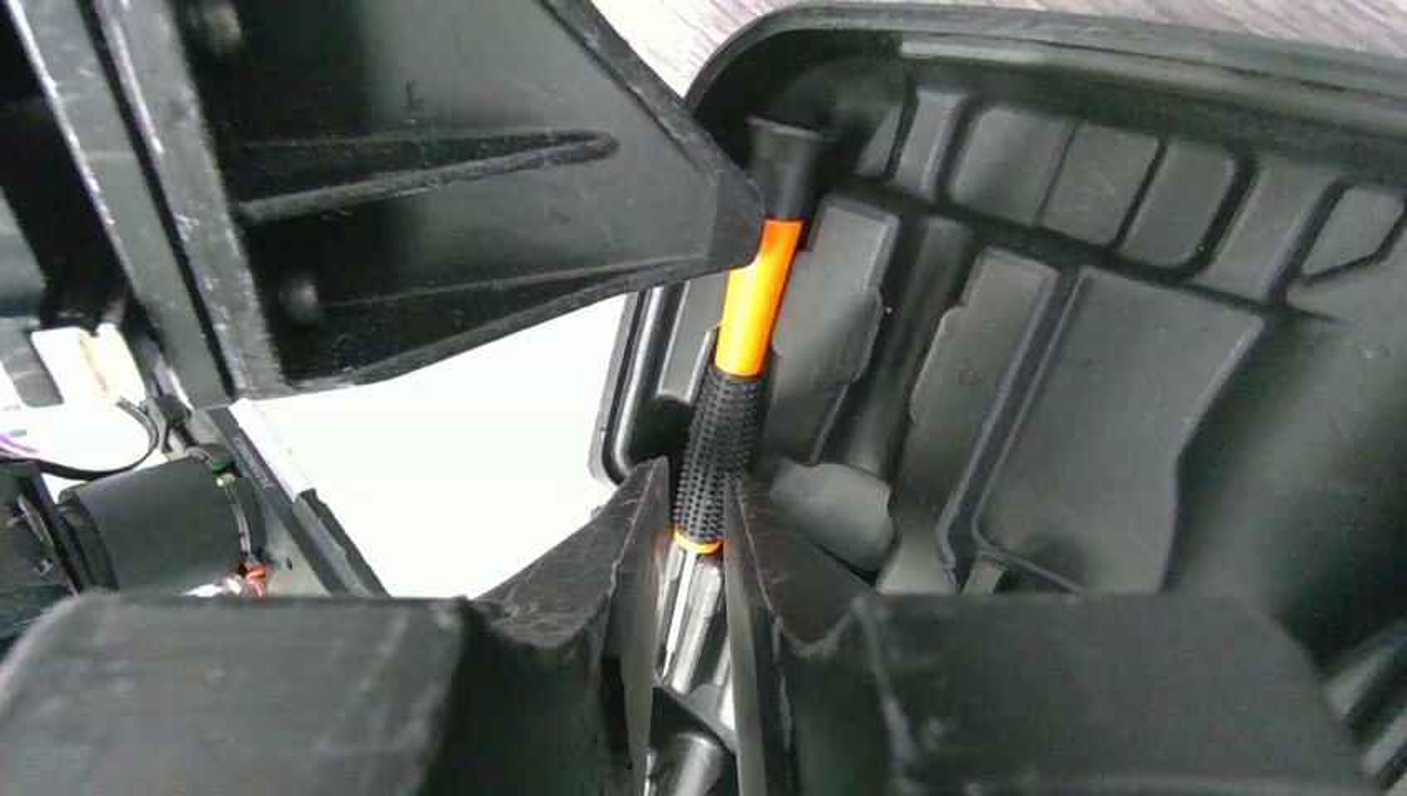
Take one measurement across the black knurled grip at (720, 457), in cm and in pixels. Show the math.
Real size ≈ 1.4 cm
Edge pixels: (685, 450), (748, 464)
Apparent size = √((748 − 685)² + (464 − 450)²) = 65 px
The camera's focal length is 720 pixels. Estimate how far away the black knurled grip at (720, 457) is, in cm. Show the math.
Distance = focal length × real size / apparent size = 720 × 1.4 / 65 = 15.5 cm
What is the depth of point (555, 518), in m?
0.233
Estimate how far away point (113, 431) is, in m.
0.359
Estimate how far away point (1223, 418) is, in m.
0.113
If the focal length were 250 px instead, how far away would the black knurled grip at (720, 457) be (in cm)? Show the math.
Distance = focal length × real size / apparent size = 250 × 1.4 / 65 = 5.4 cm
